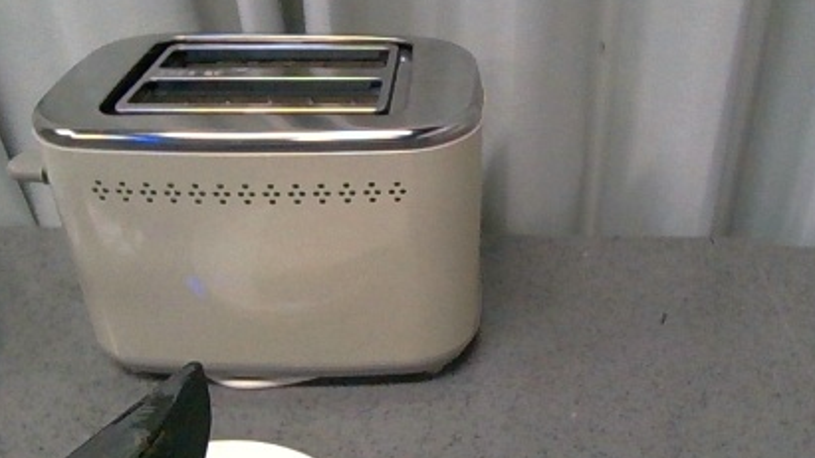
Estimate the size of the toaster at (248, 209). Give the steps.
Physical size ~ 23.6 cm
Edges: (60, 209), (478, 209)
Size in the image = 478 - 60 = 418 px
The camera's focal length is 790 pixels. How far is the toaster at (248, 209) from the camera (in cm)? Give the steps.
Distance = focal length * physical size / size in the image = 790 * 23.6 / 418 = 44.6 cm
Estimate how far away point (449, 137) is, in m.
0.420
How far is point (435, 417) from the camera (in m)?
0.486
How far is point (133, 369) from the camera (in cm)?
50.4
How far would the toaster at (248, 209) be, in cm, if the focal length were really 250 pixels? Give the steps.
Distance = focal length * physical size / size in the image = 250 * 23.6 / 418 = 14.1 cm
